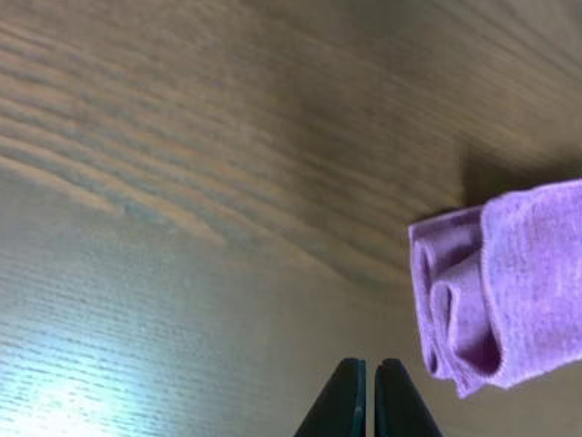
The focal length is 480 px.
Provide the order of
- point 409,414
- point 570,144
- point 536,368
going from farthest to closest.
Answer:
point 570,144
point 536,368
point 409,414

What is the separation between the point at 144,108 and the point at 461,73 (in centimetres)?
20.7

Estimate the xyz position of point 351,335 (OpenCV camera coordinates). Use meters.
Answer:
(0.039, 0.074, 0.304)

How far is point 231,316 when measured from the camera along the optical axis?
0.960ft

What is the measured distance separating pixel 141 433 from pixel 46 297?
0.296 feet

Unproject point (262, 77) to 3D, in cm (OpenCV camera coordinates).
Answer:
(-1.6, -8.6, 30.0)

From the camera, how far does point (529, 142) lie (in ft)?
1.080

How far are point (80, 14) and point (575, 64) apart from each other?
33.7cm

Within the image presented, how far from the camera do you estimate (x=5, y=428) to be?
0.896 ft

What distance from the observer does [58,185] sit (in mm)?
281

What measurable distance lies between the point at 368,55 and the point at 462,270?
15.2cm

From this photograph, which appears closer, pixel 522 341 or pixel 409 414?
pixel 409 414

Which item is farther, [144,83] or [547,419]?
[547,419]

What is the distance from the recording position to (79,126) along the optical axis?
28.3 cm

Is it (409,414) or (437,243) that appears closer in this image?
(409,414)

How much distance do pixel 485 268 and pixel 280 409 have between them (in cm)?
14.8

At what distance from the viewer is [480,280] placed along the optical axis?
0.886 ft

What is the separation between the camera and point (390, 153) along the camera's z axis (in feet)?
1.022

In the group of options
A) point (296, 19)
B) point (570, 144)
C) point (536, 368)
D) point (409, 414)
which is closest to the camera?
point (409, 414)

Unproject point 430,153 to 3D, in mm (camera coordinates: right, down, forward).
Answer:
(95, -44, 316)

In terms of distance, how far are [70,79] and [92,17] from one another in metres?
0.038

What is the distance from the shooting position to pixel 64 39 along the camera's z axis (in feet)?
0.930

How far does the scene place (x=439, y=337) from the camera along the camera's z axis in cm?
28.4
